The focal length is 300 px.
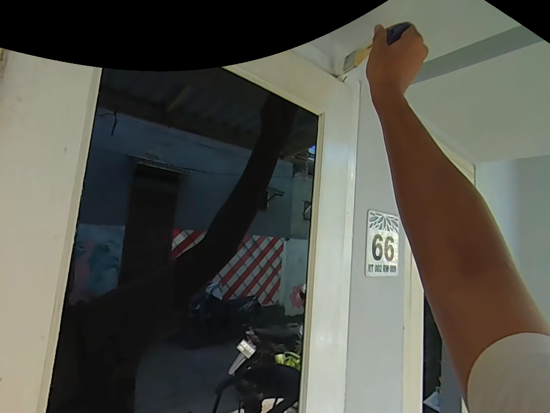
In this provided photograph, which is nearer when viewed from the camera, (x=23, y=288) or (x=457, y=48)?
(x=23, y=288)

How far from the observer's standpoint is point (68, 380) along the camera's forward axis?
1.884 ft

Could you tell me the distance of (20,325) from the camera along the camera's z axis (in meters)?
0.27

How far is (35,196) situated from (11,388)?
0.17 meters

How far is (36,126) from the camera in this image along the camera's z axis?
0.29 m

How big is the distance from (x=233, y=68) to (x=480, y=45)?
0.50 meters

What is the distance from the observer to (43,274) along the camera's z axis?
286 mm

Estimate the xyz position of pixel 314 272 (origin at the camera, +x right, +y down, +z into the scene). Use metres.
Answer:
(0.071, 0.119, 0.533)

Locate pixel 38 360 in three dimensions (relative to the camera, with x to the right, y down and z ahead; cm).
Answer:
(-22.3, 14.5, 28.0)

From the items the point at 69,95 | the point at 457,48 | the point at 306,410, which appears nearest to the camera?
the point at 69,95

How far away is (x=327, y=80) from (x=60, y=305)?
54.1cm

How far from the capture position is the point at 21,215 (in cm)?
27.8

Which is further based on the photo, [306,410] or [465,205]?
[306,410]

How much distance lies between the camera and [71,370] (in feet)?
1.92

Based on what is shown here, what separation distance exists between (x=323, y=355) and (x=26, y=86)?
561 millimetres

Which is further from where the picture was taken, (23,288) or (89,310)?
(89,310)

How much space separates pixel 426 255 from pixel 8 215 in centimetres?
41.4

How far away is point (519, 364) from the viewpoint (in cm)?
19.9

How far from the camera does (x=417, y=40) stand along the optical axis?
0.44 m

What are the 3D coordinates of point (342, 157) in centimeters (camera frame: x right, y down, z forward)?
(13.5, -9.7, 59.3)

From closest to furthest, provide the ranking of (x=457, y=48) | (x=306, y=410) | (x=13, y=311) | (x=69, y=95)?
(x=13, y=311) < (x=69, y=95) < (x=306, y=410) < (x=457, y=48)

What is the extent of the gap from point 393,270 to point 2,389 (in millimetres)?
698

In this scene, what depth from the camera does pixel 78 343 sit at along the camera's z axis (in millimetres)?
607
